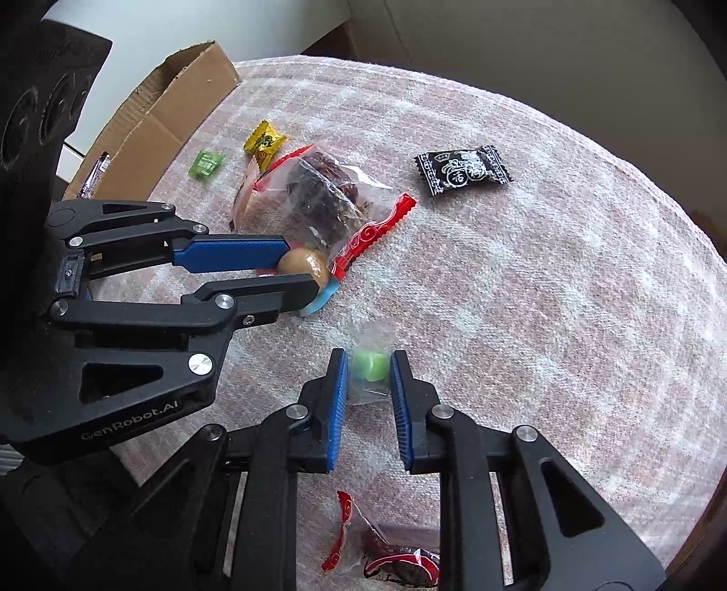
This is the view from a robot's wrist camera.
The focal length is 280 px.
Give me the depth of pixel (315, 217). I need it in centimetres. About 13.3 cm
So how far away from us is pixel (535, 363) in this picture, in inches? About 4.4 in
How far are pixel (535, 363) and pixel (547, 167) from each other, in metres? About 0.115 m
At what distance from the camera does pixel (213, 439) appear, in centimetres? About 6.1 cm
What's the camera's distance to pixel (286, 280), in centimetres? About 11.4 cm
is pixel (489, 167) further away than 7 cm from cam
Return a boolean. True
